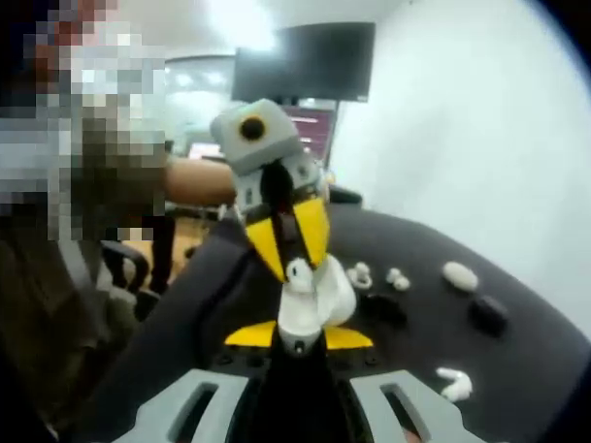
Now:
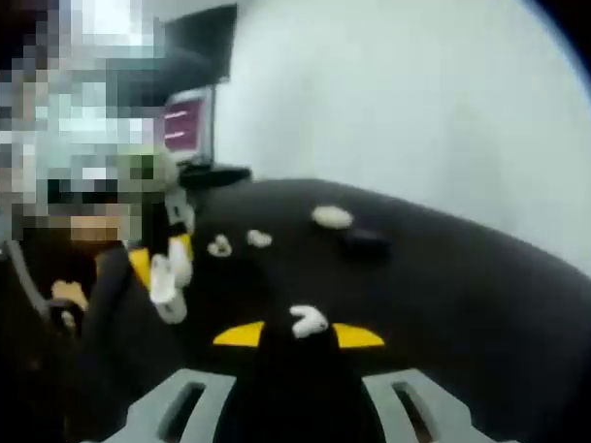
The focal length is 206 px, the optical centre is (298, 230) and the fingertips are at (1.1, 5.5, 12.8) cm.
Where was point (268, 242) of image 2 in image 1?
[407, 286]
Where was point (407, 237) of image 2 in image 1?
[524, 317]
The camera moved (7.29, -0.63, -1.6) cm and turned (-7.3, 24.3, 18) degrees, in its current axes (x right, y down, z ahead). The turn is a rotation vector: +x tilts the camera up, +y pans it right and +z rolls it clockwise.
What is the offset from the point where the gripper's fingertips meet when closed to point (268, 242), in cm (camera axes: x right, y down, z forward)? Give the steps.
Same point in image 1: (407, 286)
Lens distortion: too large to triangulate
Depth by eye ≈ 25.2 cm
Right of the camera = (x - centre x) × depth / focal length = (268 - 298) × 25.2 / 206 = -3.7 cm
Down from the camera = (y - centre y) × depth / focal length = (242 - 230) × 25.2 / 206 = 1.5 cm
Offset = (right, down, depth) - fingertips = (-3.7, 1.5, 25.2) - (1.1, 5.5, 12.8) = (-4.8, -4.0, 12.4) cm
Would closing now pinch that exact spot? no
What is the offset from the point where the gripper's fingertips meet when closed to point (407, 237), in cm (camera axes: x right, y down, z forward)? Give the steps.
Same point in image 1: (524, 317)
Lens distortion: too large to triangulate
Depth by eye ≈ 28.3 cm
Right of the camera ≈ 16.5 cm
Down from the camera ≈ 1.0 cm
Offset = (right, down, depth) - fingertips = (16.5, 1.0, 28.3) - (1.1, 5.5, 12.8) = (15.4, -4.5, 15.5) cm
Would closing now pinch that exact spot? no
